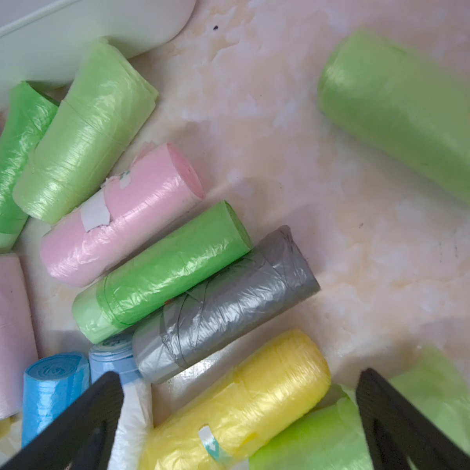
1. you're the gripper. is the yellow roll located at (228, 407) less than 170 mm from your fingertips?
Yes.
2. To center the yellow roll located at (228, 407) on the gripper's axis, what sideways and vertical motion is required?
Left by 5 mm / down by 90 mm.
